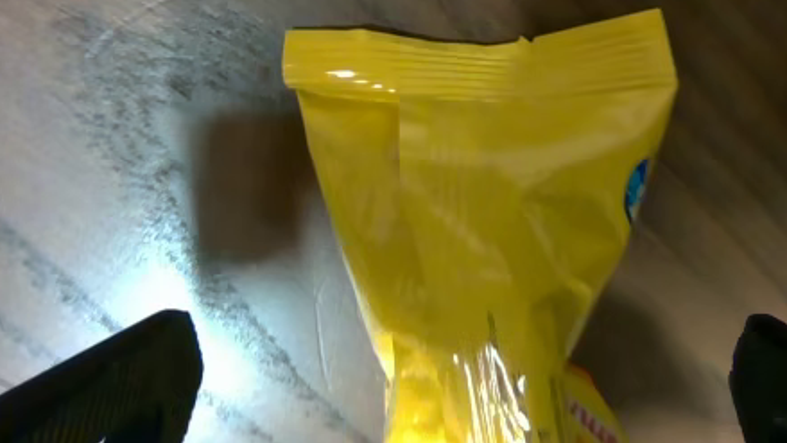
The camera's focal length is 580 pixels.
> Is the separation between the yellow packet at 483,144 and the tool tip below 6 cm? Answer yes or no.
Yes
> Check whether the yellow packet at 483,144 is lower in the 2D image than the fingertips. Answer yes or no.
No
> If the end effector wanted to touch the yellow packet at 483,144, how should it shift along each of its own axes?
0.4 cm to the right, 3.1 cm up, 1.0 cm forward
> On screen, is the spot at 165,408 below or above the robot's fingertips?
Below
